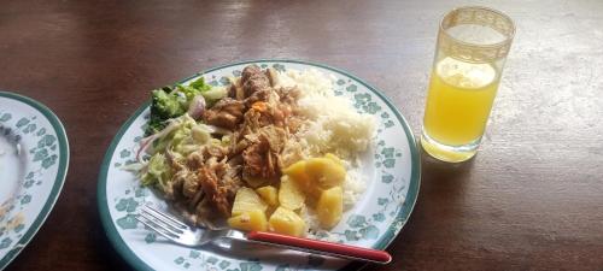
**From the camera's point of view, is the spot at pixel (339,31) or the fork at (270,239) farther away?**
spot at pixel (339,31)

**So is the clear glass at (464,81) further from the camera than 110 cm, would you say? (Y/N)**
N

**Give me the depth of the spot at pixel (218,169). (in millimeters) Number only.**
612

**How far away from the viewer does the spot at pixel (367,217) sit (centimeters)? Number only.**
57.4

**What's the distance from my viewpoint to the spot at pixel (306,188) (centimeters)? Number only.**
59.1

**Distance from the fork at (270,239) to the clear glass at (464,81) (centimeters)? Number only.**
19.2

